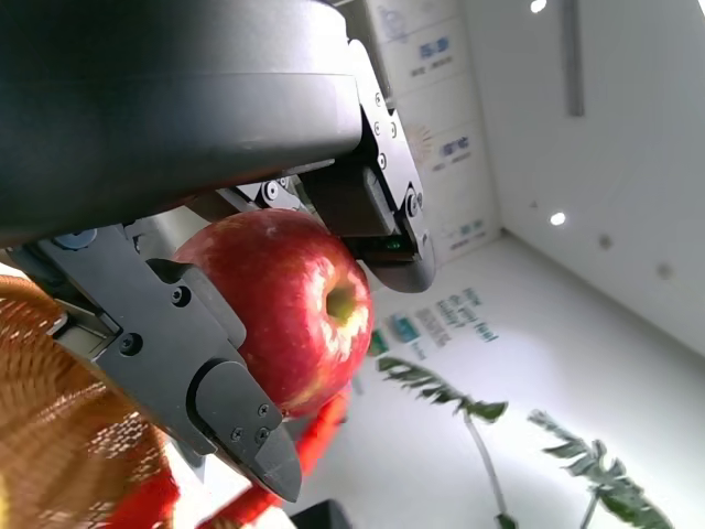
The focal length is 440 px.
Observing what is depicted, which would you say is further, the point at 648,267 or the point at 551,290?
the point at 551,290

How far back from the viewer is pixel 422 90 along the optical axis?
352.8 cm

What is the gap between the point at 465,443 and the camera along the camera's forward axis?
270.0 cm

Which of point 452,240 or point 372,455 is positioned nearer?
point 372,455

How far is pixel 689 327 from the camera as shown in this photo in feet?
8.49

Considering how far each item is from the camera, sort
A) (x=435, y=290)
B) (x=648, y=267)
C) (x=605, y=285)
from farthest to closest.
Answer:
(x=435, y=290), (x=605, y=285), (x=648, y=267)

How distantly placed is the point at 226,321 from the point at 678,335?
3323mm

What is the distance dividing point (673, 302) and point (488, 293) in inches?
52.35

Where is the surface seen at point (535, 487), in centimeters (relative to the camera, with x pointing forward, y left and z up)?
(236.3, -96.8, -121.9)

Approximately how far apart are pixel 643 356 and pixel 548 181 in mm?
1363

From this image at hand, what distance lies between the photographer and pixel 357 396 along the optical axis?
10.786 feet

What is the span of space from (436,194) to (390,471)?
2.32 m

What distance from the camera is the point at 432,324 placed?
360.6 cm

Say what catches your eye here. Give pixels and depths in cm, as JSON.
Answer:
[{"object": "apple", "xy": [289, 306], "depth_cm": 12.6}]

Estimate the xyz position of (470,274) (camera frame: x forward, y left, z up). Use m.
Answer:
(3.922, -1.008, -0.093)

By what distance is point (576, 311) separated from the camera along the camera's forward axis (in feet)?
10.50

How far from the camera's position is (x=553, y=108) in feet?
9.33

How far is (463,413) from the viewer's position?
112.66 inches
